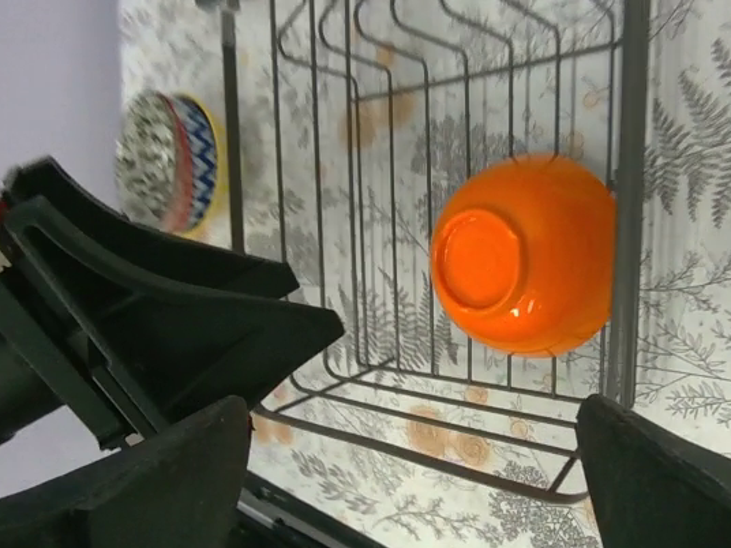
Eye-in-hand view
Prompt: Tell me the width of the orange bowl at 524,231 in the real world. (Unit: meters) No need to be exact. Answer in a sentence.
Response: The span of the orange bowl at 524,231 from edge to edge is 0.10 meters.

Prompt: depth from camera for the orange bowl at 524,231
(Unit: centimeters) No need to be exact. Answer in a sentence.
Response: The orange bowl at 524,231 has a depth from the camera of 29 centimeters.

